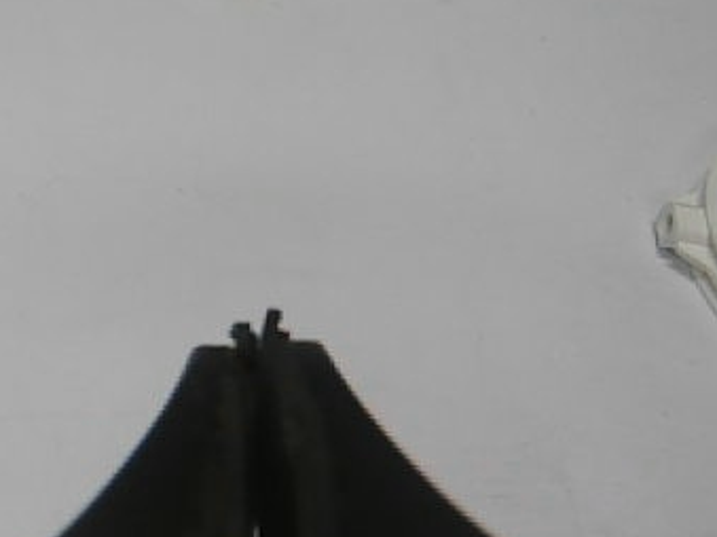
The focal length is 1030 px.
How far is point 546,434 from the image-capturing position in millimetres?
362

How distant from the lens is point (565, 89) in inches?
18.04

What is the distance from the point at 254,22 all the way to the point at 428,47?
77 mm

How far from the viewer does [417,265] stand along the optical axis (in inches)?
15.26

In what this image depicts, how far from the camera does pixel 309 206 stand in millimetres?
390

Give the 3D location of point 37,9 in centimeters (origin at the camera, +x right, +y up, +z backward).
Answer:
(-13.2, 10.6, -41.0)

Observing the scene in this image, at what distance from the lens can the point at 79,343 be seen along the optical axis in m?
0.34

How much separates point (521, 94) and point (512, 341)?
0.407ft

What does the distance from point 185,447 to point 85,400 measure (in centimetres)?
24.0

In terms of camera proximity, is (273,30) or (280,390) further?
(273,30)

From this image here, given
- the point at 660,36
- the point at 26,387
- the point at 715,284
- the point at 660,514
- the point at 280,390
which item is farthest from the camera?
the point at 660,36

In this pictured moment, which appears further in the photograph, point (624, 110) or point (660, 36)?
point (660, 36)

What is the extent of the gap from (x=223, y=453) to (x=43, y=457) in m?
0.23

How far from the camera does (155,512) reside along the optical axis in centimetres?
8.5

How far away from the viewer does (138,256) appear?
1.179ft

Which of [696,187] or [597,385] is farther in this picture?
[696,187]

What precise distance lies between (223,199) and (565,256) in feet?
0.43

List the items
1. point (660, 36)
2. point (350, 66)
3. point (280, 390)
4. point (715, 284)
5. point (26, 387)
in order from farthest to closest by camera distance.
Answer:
point (660, 36) > point (350, 66) > point (715, 284) > point (26, 387) > point (280, 390)

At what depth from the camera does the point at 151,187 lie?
37.7 centimetres

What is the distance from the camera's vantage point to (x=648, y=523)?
354 mm

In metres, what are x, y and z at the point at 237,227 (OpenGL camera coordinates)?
(-0.044, 0.015, -0.377)

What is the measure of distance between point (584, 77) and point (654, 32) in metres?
0.05

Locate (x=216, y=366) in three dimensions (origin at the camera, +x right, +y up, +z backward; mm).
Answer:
(-16, -11, -119)
